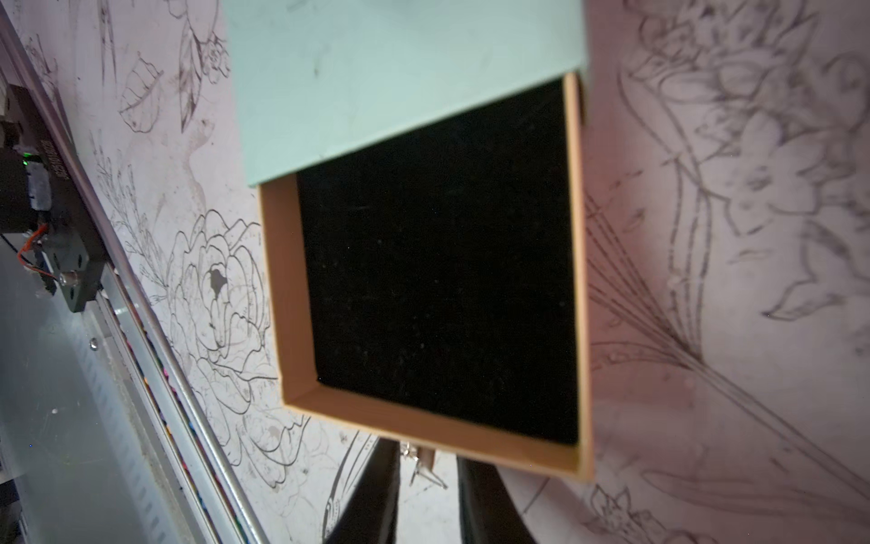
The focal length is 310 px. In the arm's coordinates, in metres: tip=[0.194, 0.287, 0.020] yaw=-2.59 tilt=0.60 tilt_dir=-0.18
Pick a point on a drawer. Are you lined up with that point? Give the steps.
Drawer: pixel (291, 291)
Where the gripper would land if lowered straight down: (448, 417)
Offset right in the image ≈ -0.043 m
Offset up in the image ≈ 0.042 m
Image right, in the arm's axes = (cos(yaw), sin(yaw)) = (cos(-2.59), sin(-2.59)) = (-0.852, -0.524)
Image up, in the arm's axes = (-sin(yaw), cos(yaw)) = (0.524, -0.852)
Move = offset right * image right + offset up * image up = -0.043 * (-0.852, -0.524) + 0.042 * (0.524, -0.852) = (0.059, -0.013) m
Target = tip + move = (0.194, 0.287) + (0.059, -0.013) = (0.253, 0.274) m
Length of the move = sqrt(0.059^2 + (-0.013)^2) = 0.060 m
Lined up (within 0.02 m)? 0.060 >= 0.02, so no
